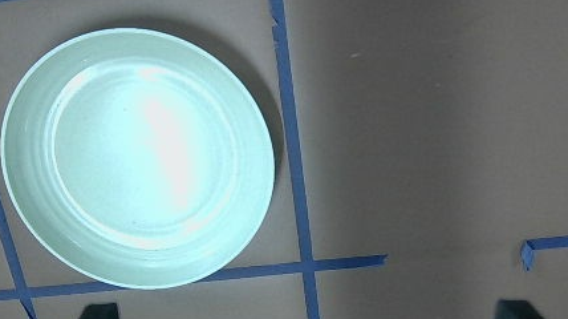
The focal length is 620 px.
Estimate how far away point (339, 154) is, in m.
0.46
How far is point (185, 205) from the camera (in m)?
0.47
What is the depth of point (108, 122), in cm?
45.1
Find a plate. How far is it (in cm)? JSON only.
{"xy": [137, 156], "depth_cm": 45.9}
